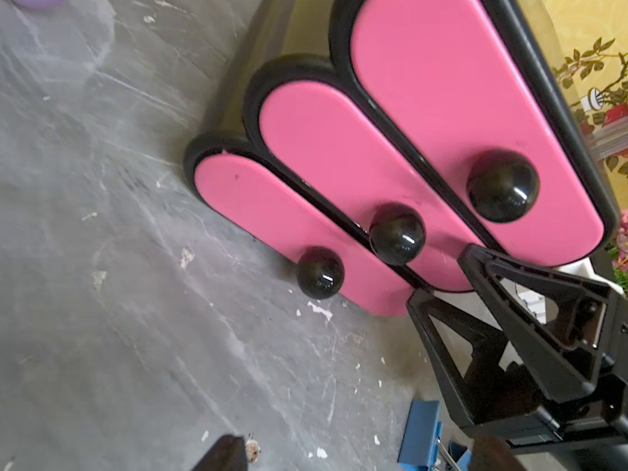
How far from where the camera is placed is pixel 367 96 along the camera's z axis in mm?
158

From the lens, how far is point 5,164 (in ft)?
0.585

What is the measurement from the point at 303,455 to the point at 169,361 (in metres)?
0.097

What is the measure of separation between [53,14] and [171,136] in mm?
77

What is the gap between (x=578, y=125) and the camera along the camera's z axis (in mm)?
155

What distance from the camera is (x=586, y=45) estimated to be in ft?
1.938

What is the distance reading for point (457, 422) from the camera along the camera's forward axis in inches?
9.04

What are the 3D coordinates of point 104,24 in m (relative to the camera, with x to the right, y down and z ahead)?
(-0.120, -0.114, 0.234)

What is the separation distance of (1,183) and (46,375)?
0.258 feet

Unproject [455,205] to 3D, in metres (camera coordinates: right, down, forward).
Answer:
(0.075, -0.015, 0.191)

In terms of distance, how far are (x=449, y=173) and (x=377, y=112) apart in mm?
46

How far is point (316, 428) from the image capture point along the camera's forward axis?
0.238 m

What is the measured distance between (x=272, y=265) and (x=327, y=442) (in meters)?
0.114

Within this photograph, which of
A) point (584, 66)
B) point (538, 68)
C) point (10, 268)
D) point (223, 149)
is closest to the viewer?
point (538, 68)

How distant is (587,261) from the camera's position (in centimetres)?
23.3

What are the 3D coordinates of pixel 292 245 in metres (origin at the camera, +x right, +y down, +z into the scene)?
(-0.012, 0.006, 0.243)

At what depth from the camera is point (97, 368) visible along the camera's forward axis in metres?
0.174

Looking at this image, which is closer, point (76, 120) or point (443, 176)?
point (443, 176)

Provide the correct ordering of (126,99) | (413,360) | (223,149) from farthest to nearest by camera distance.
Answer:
(413,360) → (126,99) → (223,149)

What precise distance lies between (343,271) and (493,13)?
15.3 centimetres

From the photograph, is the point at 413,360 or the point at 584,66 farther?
the point at 584,66

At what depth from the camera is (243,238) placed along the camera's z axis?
9.81 inches

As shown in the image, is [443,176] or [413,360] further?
[413,360]
